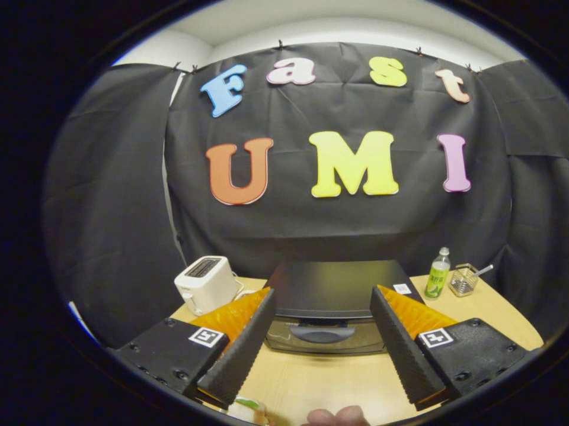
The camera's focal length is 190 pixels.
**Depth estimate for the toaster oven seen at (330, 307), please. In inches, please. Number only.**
11.2

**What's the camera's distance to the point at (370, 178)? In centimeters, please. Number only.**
68.6

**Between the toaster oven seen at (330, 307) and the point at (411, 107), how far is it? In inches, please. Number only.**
38.6

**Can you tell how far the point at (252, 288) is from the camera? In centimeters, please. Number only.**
63.8

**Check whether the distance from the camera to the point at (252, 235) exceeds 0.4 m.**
Yep

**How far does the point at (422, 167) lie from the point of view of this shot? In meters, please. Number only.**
0.622

